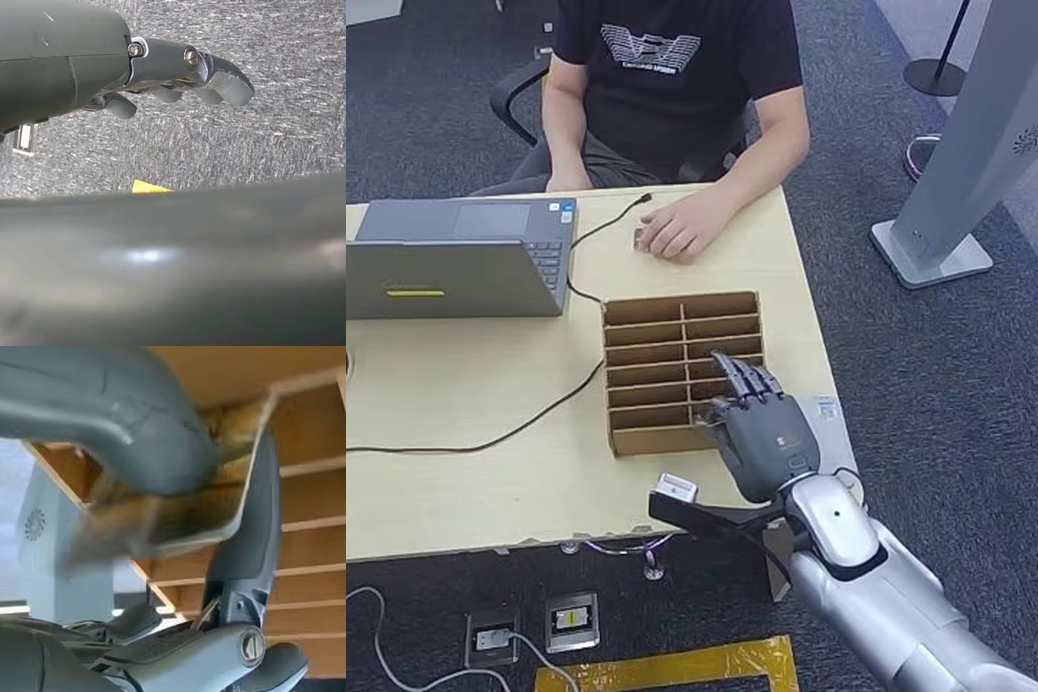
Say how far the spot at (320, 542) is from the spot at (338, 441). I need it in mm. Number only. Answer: 53
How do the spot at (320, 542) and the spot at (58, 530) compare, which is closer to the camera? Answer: spot at (320, 542)
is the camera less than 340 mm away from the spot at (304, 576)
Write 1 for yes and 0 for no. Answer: 1
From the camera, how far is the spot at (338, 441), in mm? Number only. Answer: 153
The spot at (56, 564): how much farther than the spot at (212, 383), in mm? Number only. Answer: 1198
